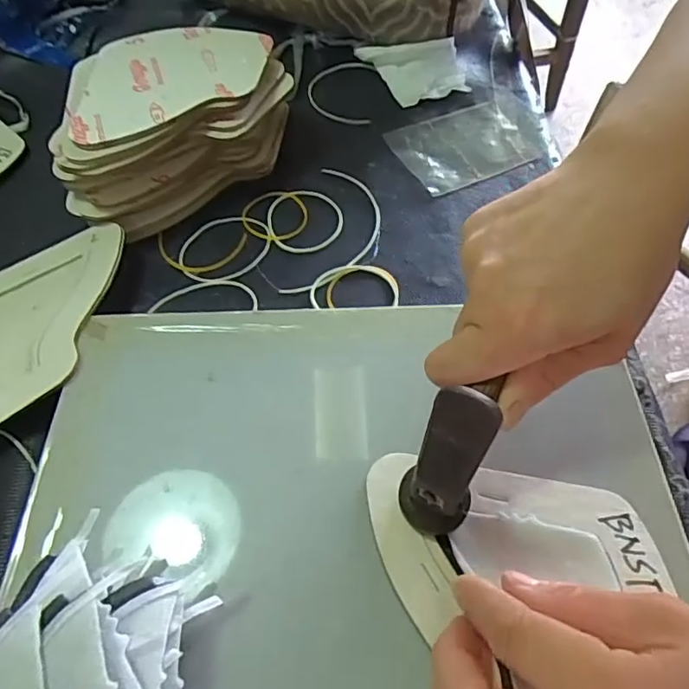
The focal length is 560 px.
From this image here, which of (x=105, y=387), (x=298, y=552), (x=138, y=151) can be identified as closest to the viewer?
(x=298, y=552)

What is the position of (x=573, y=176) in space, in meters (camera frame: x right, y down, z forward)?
(0.089, -0.066, 0.219)

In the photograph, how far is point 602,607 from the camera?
0.633 ft

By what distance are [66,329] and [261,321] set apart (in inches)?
4.30

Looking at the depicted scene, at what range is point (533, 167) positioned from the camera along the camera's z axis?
40.0cm

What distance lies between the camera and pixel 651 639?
180 millimetres

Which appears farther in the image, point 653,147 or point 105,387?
point 105,387

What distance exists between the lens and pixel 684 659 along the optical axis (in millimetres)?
162

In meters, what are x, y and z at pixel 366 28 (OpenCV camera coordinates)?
(0.018, -0.254, 0.453)

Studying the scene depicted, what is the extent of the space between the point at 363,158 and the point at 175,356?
8.16 inches

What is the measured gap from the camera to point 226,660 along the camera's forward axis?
217 mm

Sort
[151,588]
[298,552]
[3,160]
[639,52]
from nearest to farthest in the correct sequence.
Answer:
[151,588], [298,552], [3,160], [639,52]

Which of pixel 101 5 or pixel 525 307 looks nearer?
pixel 525 307

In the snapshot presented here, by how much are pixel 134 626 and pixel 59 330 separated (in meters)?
0.179

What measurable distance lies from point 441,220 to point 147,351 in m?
0.204

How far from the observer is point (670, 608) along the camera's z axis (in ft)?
0.608

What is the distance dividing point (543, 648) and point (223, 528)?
5.35 inches

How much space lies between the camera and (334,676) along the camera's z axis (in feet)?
0.712

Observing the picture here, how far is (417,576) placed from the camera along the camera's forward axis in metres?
0.230

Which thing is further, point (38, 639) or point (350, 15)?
point (350, 15)

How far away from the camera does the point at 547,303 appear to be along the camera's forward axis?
20.3 cm

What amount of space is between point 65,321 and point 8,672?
0.188 meters

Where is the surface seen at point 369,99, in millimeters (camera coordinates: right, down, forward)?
(20, -194, 444)
